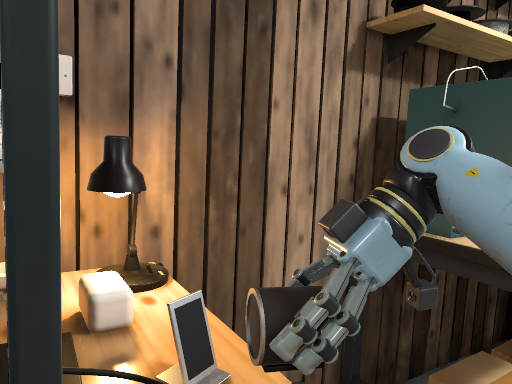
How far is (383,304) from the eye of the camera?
1717mm

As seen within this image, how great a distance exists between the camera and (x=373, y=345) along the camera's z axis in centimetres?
171.1

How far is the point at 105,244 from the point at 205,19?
695 mm

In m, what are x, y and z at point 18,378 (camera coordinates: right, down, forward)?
(-0.128, 0.100, 0.212)

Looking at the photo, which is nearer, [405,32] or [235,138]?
[235,138]

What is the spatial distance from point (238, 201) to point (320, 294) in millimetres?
951

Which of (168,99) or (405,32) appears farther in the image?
(405,32)

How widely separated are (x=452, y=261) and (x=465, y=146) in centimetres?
95.6

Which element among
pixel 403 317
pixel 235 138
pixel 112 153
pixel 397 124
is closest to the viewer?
pixel 112 153

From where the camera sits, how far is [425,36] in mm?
1535

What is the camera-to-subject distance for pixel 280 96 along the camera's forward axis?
1.306 metres

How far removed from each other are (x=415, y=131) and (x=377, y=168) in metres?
0.221

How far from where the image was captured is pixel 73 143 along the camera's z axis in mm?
994

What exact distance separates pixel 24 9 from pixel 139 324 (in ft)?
2.006

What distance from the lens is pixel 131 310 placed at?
680 mm

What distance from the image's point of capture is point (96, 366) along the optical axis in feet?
1.857

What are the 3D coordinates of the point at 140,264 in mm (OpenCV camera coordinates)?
(-284, 178, 969)

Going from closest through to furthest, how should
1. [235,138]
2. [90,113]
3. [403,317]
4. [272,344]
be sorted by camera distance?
[272,344]
[90,113]
[235,138]
[403,317]

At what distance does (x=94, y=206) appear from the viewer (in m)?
1.038

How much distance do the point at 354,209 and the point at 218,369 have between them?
1.129ft

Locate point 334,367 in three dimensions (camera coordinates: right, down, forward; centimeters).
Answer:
(31.8, 71.1, 159.8)

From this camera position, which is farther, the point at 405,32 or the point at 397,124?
the point at 397,124

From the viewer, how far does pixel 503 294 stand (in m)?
2.276
